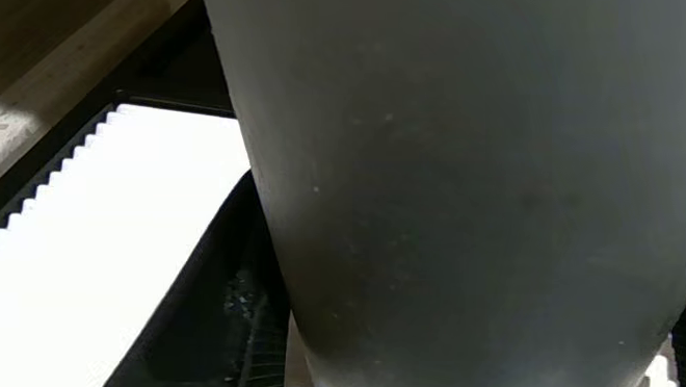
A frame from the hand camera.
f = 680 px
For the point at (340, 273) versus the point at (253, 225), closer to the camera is the point at (340, 273).
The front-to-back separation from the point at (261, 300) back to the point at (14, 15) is 143 mm.
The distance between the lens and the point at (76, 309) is 137 mm.
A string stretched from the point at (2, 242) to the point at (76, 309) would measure 30 mm.
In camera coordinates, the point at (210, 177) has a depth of 165 mm.
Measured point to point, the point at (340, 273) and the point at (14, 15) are 207 mm apart.
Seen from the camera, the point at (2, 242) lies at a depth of 154 mm.
